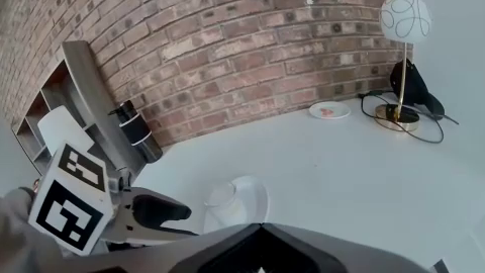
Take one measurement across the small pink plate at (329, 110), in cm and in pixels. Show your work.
Physical span ~ 15.1 cm
Opposite edges: (308, 110), (349, 110)
Span in the image = 349 - 308 = 41 px
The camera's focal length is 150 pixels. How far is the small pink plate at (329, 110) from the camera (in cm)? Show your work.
Depth = focal length * physical span / span in the image = 150 * 15.1 / 41 = 55.2 cm
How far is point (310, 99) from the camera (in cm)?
58.3
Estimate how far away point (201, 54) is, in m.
0.450
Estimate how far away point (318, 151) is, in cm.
38.3
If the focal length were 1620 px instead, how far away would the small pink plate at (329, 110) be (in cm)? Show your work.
Depth = focal length * physical span / span in the image = 1620 * 15.1 / 41 = 596.6 cm
